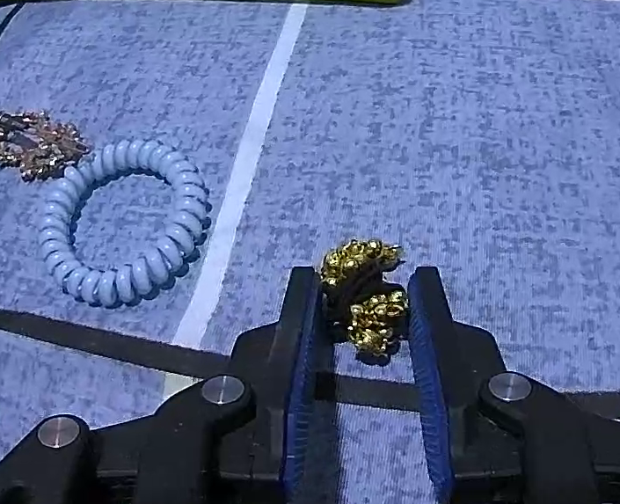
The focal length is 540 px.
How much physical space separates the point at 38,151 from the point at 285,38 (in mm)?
99

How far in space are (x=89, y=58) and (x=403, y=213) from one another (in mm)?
143

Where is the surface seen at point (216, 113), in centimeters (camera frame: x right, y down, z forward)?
(-3.1, -4.4, 17.0)

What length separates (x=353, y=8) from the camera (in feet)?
0.623

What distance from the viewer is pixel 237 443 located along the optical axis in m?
0.078

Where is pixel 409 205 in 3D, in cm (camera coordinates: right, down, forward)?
(2.6, -1.2, 14.2)

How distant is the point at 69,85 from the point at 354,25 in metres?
0.113

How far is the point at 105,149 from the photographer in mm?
160

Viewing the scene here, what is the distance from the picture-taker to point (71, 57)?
19.9cm

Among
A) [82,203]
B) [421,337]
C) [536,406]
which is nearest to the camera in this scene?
[536,406]

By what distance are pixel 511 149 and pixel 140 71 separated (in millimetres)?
134

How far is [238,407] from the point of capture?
0.265 ft

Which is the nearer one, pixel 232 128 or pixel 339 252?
pixel 339 252

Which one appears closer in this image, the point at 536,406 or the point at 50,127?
the point at 536,406

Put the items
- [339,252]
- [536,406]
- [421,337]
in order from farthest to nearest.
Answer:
1. [339,252]
2. [421,337]
3. [536,406]

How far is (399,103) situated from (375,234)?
0.158 feet

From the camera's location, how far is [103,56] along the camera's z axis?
0.642 ft

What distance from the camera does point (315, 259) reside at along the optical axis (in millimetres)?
138

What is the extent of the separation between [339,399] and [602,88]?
12.9cm

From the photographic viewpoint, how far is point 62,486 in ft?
0.209

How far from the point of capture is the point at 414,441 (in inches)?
4.41

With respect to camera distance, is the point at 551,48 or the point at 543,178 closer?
the point at 543,178

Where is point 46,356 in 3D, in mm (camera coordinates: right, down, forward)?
(-70, 31, 132)
